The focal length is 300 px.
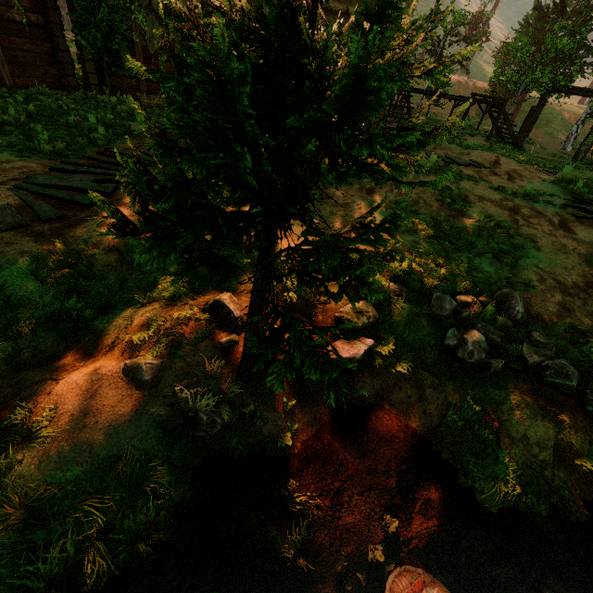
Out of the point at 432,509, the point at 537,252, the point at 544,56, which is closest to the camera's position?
the point at 432,509

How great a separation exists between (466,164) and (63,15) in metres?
38.1

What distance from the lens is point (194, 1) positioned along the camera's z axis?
1.07 metres

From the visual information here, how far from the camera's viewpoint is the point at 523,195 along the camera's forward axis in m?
7.94

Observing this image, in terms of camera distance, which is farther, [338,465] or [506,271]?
[506,271]

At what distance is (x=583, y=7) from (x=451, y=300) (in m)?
41.9

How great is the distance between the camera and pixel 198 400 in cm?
259

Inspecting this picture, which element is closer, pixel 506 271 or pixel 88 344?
pixel 88 344

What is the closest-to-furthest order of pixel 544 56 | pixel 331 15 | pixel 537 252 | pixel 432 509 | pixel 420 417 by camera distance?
pixel 432 509 < pixel 420 417 < pixel 537 252 < pixel 331 15 < pixel 544 56

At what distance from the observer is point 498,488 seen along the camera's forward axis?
2.73 meters

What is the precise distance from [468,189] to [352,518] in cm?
820

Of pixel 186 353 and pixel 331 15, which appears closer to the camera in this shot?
pixel 186 353

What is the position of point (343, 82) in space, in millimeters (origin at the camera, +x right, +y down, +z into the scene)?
(161, -736, 1021)

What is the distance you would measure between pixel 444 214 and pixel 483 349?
13.5 ft

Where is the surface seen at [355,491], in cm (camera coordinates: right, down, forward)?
(56, 184, 280)

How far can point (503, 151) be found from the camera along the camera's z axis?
1431 centimetres

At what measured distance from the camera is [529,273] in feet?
16.9

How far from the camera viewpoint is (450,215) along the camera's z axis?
21.7ft

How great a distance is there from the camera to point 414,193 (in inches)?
290

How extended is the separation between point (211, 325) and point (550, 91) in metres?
24.8

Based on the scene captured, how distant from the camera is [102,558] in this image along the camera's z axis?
200 centimetres

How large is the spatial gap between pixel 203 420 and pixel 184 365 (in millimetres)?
579

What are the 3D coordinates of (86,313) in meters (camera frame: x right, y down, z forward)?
(-2.49, 0.20, 3.52)
